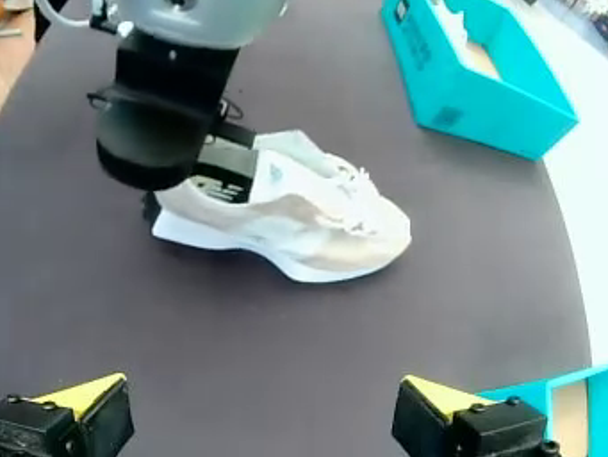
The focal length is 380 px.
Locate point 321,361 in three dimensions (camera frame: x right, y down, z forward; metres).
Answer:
(0.020, 0.138, 0.376)

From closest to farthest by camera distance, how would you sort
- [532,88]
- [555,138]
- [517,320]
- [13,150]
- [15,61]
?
[13,150]
[517,320]
[555,138]
[532,88]
[15,61]

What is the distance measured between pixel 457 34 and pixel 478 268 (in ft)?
1.434

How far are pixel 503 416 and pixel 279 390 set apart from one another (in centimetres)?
31.2

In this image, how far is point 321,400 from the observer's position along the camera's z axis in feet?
1.174

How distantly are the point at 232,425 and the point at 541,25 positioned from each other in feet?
16.660

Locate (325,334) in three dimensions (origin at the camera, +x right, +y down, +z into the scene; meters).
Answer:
(0.024, 0.113, 0.390)

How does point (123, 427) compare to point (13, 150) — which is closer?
point (123, 427)

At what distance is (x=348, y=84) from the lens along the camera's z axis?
0.577 m

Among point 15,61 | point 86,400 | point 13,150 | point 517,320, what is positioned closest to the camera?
point 86,400

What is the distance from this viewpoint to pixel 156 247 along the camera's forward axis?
38.0 centimetres

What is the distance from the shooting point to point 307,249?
0.369 metres

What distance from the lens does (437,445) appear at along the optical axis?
8.3 cm

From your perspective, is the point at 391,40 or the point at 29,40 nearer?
the point at 391,40

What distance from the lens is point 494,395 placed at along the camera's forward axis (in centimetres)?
38.1

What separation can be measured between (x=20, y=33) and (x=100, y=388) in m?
2.226

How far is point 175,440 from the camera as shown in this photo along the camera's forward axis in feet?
0.991

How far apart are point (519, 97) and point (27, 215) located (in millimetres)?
703

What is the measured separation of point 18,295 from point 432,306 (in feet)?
1.581

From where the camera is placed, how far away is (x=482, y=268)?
0.490 metres

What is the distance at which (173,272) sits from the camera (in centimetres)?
37.4

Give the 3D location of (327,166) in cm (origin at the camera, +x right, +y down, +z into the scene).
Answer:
(2.4, -6.2, 37.5)

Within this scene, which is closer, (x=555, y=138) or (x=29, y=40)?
(x=555, y=138)
